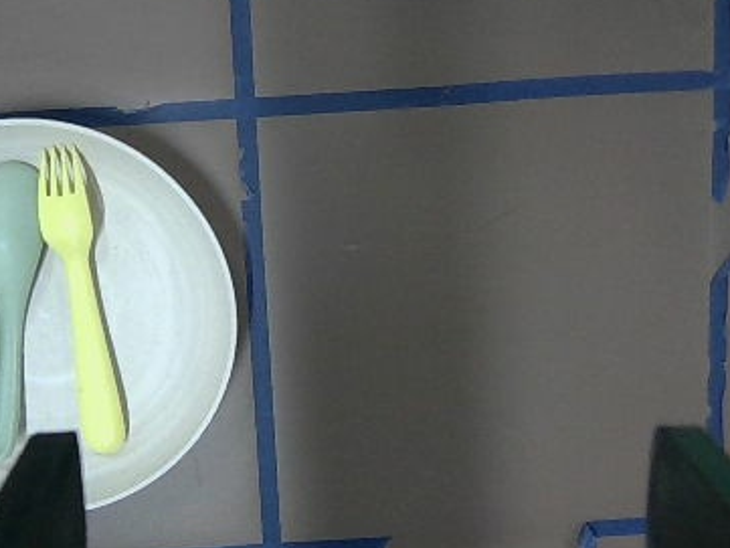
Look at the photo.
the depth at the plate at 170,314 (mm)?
Approximately 474 mm.
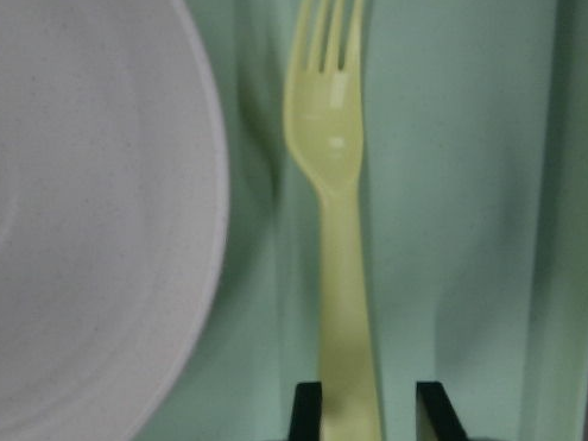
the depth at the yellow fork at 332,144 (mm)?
Approximately 158 mm.
